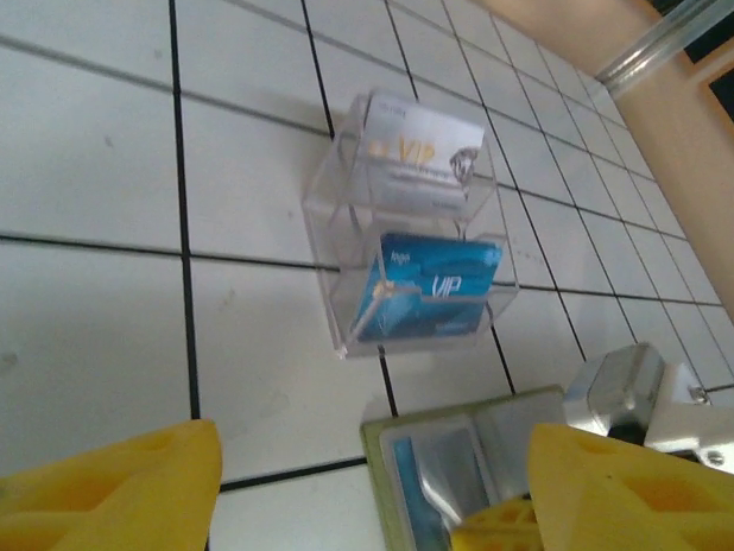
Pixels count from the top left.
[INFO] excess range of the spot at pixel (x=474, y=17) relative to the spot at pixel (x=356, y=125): 330 millimetres.
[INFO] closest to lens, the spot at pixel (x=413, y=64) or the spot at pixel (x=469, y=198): The spot at pixel (x=469, y=198).
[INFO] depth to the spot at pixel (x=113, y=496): 64 millimetres.
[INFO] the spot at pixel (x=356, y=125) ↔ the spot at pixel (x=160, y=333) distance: 132 millimetres.
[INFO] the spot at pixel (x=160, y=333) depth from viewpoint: 190 millimetres.
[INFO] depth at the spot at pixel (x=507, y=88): 520 millimetres.
